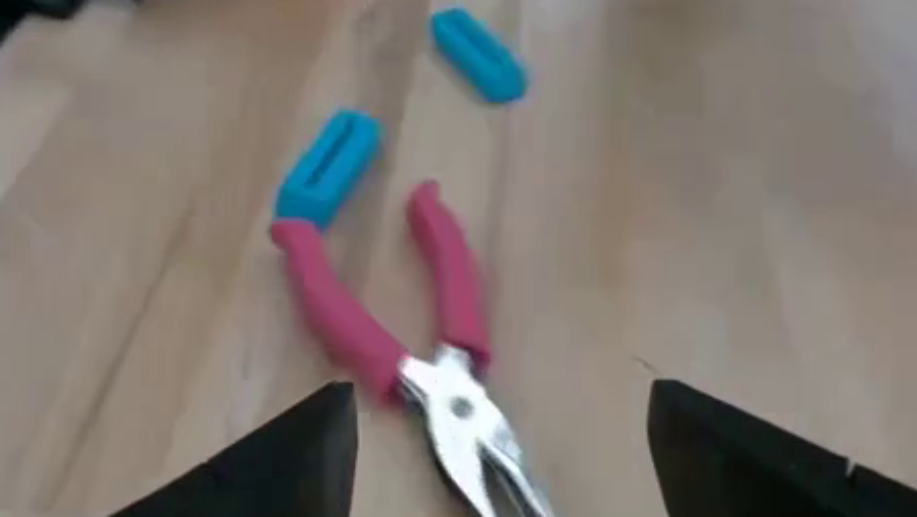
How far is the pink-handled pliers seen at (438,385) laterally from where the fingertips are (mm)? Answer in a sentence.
The lateral offset of the pink-handled pliers seen at (438,385) from the gripper fingertips is 10 millimeters left.
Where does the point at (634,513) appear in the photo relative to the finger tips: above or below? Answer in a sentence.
In the photo, the point at (634,513) is below the finger tips.
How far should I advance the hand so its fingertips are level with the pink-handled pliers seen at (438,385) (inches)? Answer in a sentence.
Along where the gripper points, the separation between its tips and the pink-handled pliers seen at (438,385) is 3.3 inches.
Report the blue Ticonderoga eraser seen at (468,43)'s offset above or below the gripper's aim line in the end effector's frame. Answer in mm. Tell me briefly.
You'd move 56 millimeters up.
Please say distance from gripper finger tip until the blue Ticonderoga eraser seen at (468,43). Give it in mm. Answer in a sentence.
The distance separating the blue Ticonderoga eraser seen at (468,43) from the fingertips is 245 millimeters.
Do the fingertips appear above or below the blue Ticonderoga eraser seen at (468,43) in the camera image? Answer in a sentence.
In the camera image, the fingertips are below the blue Ticonderoga eraser seen at (468,43).
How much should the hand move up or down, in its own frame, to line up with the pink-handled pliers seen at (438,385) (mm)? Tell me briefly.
You'd move 42 millimeters down.
